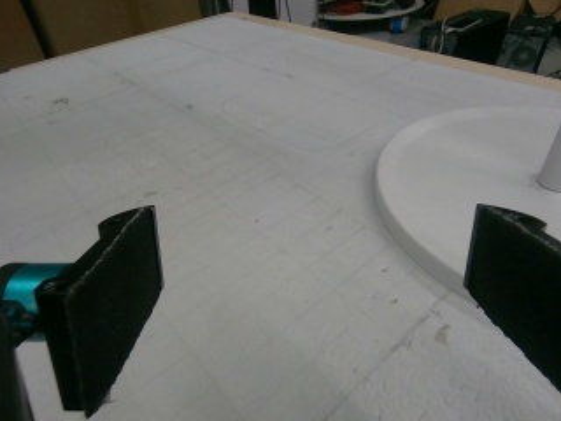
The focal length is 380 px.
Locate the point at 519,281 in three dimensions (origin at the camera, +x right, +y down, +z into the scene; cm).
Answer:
(5.2, 1.5, 8.3)

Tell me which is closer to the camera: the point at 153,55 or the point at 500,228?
the point at 500,228

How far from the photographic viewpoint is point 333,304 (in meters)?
0.18

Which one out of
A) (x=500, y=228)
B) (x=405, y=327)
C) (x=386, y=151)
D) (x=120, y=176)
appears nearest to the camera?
(x=500, y=228)

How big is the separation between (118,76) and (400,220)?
1.335 feet

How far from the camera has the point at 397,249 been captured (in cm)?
20.9

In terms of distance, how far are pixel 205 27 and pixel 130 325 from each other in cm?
63.9

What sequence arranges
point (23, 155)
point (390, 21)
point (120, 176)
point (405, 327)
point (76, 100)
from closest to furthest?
point (405, 327) → point (120, 176) → point (23, 155) → point (76, 100) → point (390, 21)

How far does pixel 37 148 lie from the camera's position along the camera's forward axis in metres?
0.33

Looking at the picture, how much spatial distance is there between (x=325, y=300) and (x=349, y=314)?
14 millimetres

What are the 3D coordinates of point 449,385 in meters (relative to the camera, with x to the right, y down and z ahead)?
(0.067, 0.069, 0.151)

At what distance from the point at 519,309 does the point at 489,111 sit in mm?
265

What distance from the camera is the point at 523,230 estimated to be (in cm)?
8.2

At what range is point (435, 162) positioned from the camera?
251mm

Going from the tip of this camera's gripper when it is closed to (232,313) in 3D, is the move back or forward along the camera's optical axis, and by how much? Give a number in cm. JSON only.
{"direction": "forward", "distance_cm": 7.2}

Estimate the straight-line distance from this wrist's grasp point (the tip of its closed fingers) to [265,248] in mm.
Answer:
107

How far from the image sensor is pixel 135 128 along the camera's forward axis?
13.67 inches

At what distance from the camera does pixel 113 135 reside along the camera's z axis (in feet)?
1.12

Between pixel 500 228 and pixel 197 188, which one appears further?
pixel 197 188

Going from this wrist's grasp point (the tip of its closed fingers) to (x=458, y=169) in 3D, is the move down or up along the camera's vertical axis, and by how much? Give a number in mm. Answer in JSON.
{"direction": "up", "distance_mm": 33}

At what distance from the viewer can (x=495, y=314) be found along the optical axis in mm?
92

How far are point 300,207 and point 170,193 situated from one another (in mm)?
93

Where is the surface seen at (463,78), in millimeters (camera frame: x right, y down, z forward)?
(185, -134, 386)

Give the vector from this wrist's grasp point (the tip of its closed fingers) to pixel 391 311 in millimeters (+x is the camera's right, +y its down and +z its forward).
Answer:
(45, 41, 66)

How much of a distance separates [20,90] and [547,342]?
0.56 metres

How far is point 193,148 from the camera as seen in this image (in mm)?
313
